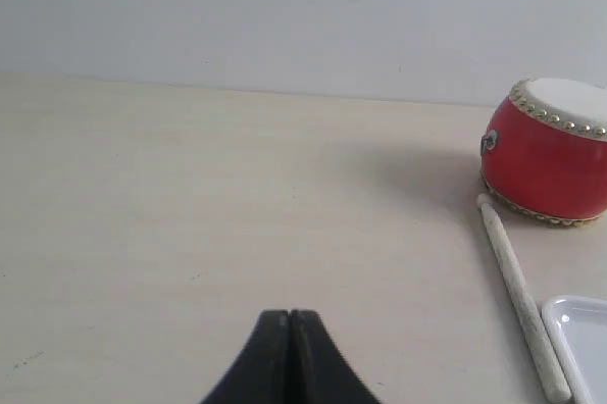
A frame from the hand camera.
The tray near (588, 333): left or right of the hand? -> right
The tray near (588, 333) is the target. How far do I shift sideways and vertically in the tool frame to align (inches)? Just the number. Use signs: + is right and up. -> 8.4, -5.4
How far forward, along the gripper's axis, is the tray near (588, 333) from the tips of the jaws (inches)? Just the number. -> 8.3
